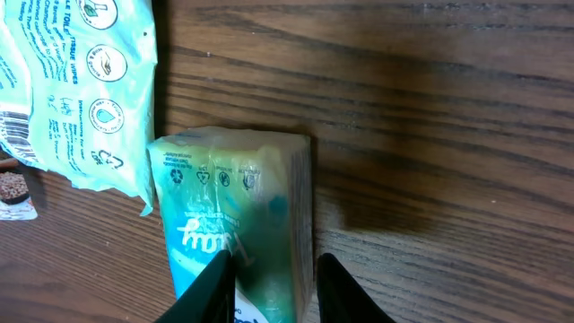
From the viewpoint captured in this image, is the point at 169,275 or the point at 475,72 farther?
the point at 169,275

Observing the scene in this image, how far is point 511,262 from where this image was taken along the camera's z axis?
3.66 inches

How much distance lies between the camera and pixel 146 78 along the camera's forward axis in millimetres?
105

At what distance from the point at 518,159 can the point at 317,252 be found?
0.07 meters

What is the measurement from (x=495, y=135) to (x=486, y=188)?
0.055ft

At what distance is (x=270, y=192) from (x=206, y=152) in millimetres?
23

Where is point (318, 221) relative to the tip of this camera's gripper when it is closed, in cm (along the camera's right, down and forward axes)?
(1.3, -1.1, 1.7)

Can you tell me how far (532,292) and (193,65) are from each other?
0.14 m

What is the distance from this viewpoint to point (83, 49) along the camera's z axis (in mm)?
98

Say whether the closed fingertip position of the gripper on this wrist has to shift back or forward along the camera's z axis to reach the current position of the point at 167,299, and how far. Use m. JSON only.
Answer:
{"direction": "forward", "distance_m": 0.060}

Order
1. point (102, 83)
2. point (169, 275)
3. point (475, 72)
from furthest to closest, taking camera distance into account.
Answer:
point (169, 275), point (102, 83), point (475, 72)

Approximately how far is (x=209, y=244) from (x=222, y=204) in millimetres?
16

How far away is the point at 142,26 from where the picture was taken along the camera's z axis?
9.8cm

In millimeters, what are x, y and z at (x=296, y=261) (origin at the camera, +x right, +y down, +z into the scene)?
(4, 33, 96)

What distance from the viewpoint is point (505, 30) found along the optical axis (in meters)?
0.08

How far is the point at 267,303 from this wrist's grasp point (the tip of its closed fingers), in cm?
1.4

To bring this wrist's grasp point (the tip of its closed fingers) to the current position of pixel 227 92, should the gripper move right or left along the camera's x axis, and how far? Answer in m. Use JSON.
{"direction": "left", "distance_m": 0.021}

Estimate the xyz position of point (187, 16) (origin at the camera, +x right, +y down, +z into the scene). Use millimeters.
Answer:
(-35, -53, 106)

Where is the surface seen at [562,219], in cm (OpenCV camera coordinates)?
(8.2, 1.7, 8.5)

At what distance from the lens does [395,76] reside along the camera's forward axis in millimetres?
89

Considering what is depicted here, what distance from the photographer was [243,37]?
0.332 feet

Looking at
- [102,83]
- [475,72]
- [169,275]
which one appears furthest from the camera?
[169,275]

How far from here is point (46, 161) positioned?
12.4 centimetres

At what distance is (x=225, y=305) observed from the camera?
0.08m

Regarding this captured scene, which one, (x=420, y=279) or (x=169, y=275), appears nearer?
(x=420, y=279)

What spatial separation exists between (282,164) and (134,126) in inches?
2.47

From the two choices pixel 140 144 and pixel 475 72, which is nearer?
pixel 475 72
